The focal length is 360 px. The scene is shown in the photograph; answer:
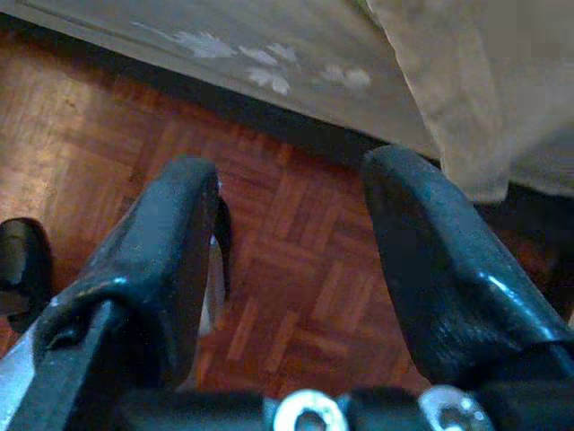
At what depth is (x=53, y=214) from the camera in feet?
2.063

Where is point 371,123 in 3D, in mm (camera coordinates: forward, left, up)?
(381, -94, 94)

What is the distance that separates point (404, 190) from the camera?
7.3cm

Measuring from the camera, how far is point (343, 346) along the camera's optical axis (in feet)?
2.243

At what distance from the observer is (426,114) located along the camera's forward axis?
0.744ft

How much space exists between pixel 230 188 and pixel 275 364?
0.341 meters

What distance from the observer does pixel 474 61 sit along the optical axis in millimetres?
178

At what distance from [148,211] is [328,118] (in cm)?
36.8

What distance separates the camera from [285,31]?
26.5 cm

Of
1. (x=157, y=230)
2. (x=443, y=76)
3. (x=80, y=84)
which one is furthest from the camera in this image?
(x=80, y=84)

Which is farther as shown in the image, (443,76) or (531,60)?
(443,76)

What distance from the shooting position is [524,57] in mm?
160

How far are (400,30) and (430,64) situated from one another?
0.026 meters

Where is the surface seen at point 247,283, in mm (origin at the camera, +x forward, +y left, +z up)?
(664, 64, -130)

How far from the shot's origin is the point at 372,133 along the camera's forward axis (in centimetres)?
40.8

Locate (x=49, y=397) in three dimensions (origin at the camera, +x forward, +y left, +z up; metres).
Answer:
(0.050, 0.032, -0.025)

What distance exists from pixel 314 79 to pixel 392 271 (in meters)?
0.278

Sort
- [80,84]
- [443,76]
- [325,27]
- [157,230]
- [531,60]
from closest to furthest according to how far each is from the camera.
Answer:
[157,230] < [531,60] < [443,76] < [325,27] < [80,84]

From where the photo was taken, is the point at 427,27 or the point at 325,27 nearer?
the point at 427,27

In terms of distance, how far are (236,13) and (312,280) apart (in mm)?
499

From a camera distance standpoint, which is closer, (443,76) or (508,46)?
(508,46)

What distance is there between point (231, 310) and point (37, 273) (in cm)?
32.9

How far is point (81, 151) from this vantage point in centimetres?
62.0
